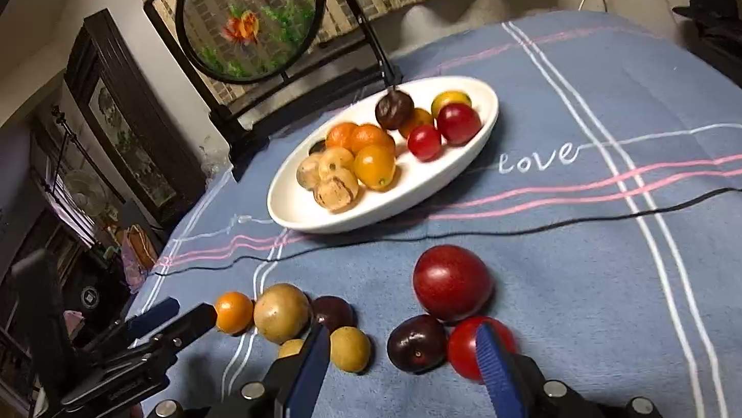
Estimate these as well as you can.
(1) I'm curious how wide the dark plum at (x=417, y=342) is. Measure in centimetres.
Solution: 3.3 centimetres
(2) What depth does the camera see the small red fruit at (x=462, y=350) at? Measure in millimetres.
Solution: 134 millimetres
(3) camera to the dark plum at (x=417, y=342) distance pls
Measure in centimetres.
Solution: 15.0 centimetres
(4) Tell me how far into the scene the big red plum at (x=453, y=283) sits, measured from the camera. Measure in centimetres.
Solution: 14.9 centimetres
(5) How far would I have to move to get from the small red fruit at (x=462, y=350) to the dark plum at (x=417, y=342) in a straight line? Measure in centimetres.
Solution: 2.6 centimetres
